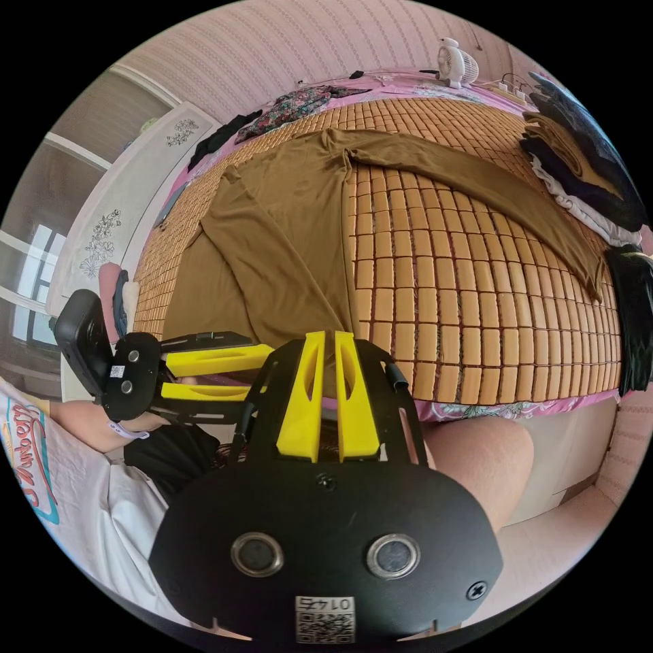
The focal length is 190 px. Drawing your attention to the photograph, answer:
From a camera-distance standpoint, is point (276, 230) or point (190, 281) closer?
point (276, 230)

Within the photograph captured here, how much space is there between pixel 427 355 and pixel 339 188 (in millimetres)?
275

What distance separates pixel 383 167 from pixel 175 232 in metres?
0.73

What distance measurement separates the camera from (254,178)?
0.38 m

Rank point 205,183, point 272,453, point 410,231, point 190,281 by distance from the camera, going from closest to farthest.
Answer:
point 272,453, point 410,231, point 190,281, point 205,183

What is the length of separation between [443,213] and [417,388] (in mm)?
219

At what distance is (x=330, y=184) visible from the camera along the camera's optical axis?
0.872 ft

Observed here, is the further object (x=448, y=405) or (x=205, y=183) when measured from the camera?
(x=205, y=183)

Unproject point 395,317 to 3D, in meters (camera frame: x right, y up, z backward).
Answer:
(0.075, 0.017, -0.195)

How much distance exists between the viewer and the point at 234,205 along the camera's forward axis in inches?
14.62

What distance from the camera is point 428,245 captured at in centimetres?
19.1

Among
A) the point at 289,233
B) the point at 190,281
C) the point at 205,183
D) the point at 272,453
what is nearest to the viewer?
the point at 272,453

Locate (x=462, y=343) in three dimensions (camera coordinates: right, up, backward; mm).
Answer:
(141, -11, -166)

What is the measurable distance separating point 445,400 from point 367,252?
0.620ft

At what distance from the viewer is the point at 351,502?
0.04 meters

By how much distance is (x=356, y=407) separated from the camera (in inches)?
2.80

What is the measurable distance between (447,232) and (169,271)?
67.4cm

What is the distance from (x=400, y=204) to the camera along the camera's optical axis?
21.3cm

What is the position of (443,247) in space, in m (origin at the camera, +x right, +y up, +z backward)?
(0.138, 0.100, -0.184)

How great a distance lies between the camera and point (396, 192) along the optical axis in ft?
0.71

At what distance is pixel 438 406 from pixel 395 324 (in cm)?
10.2

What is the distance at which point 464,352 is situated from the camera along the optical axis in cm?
16.1
